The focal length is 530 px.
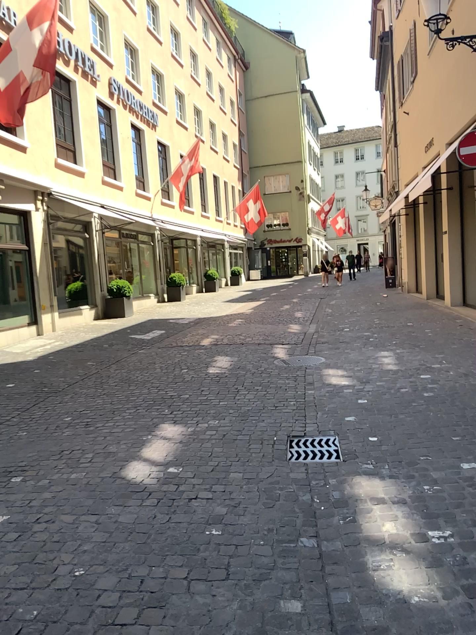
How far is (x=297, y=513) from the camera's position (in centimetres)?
284

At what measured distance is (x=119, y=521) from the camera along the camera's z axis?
9.25 feet

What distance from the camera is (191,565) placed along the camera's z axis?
237cm

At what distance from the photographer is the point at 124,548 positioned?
2537mm

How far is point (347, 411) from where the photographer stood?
4637 millimetres

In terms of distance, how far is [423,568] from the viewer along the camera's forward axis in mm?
2252

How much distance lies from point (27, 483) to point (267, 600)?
198 cm

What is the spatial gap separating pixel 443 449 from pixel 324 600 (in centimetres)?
185

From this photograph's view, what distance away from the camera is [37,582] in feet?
7.48

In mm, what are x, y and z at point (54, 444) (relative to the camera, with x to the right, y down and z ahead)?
(-1452, 1010, 4168)

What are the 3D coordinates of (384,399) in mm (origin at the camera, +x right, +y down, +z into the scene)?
(1336, 769, 4867)

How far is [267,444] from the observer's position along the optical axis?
3.97 metres

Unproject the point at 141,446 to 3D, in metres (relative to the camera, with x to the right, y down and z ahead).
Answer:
(-0.74, 0.99, 4.01)

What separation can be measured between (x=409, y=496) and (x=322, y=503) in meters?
0.49

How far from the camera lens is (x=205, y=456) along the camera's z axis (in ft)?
12.3
